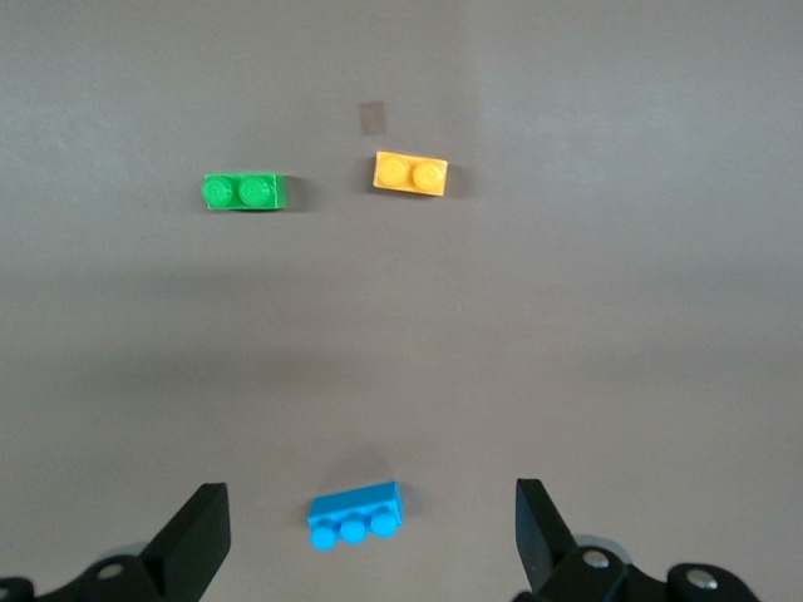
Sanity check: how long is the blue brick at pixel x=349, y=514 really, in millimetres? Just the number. 99
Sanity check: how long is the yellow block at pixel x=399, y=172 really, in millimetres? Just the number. 61
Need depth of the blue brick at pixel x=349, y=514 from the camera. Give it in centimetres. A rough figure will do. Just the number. 50
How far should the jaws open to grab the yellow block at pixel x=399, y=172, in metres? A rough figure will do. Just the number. 0.03
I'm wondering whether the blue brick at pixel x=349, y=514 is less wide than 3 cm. No.
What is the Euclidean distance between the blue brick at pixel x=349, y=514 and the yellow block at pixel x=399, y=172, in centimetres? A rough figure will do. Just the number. 35
